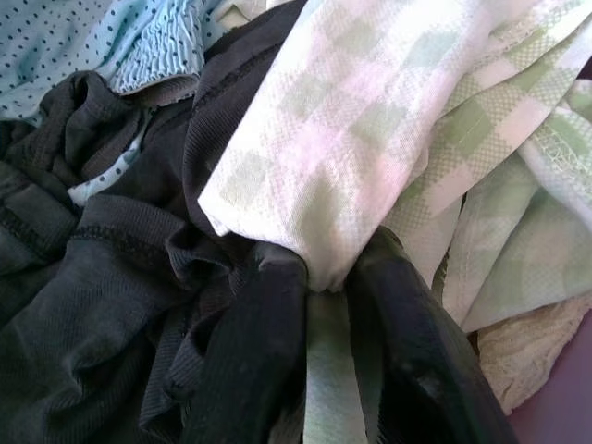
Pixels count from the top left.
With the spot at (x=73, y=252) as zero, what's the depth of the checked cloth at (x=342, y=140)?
-2.6 cm
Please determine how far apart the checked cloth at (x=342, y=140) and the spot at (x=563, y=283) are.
7.0 cm
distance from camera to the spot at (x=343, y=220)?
7.8 cm
